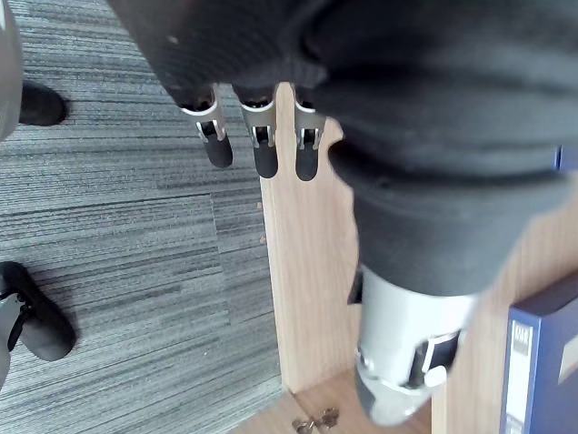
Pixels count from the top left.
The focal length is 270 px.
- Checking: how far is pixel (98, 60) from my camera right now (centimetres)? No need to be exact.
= 49
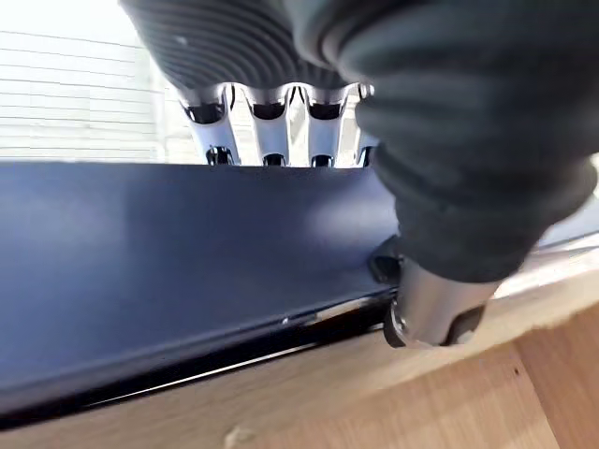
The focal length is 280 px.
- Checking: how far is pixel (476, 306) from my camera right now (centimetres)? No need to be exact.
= 7
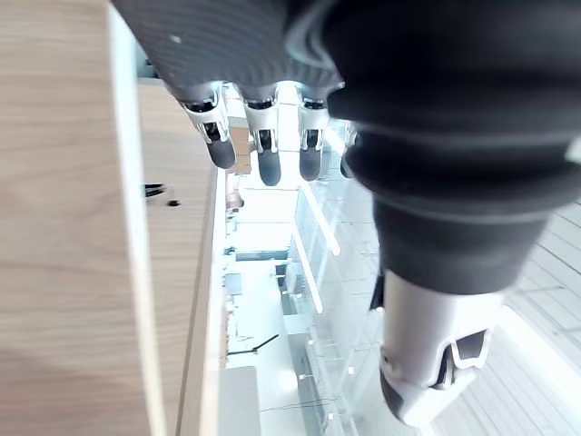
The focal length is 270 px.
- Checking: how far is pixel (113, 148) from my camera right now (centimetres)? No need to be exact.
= 8
